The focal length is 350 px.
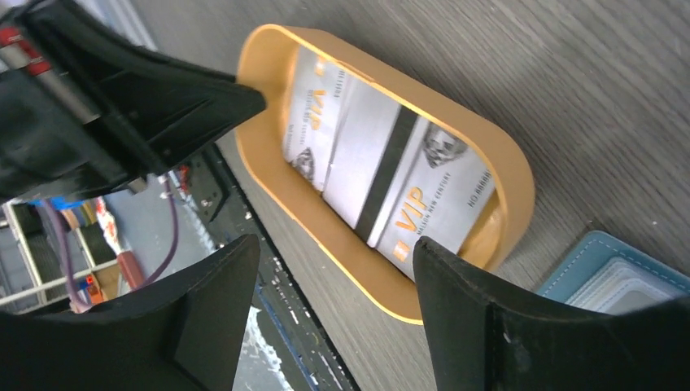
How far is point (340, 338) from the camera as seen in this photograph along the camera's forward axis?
1.009 feet

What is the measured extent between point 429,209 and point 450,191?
0.052 ft

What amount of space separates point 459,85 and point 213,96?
0.148 m

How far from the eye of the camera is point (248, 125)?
0.813ft

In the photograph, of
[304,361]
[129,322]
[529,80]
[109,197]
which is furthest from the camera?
[109,197]

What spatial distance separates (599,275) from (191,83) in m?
0.233

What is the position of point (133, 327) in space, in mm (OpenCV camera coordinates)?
(-36, 22, 60)

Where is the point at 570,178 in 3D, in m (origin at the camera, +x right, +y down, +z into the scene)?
(0.102, -0.009, 0.155)

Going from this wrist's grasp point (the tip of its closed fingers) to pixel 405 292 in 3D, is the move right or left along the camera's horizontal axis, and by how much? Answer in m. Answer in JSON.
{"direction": "right", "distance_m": 0.039}

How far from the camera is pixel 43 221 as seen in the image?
3350 mm

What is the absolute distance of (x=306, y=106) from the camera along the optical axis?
232mm

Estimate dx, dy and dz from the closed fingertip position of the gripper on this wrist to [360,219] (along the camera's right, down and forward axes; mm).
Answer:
(15, -6, 65)

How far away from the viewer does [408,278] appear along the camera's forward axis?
203mm

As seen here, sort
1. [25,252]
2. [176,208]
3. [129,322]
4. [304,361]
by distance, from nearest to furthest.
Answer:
[129,322] < [304,361] < [176,208] < [25,252]

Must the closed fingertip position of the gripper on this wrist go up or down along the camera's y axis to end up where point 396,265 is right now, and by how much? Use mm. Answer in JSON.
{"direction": "down", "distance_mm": 20}

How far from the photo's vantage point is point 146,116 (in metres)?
0.209

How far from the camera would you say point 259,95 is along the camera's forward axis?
237 mm

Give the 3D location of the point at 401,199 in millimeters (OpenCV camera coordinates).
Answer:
(33, 0, 191)

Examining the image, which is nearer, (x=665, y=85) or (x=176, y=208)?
(x=665, y=85)

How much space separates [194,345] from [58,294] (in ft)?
13.645

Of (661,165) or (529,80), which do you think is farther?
(529,80)

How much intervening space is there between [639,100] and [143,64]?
23.3cm

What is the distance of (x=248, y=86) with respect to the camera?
235mm

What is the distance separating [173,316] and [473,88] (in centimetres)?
16.3

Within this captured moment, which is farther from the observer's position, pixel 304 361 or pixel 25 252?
pixel 25 252

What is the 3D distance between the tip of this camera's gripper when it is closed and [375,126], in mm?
76

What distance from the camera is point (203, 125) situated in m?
0.229
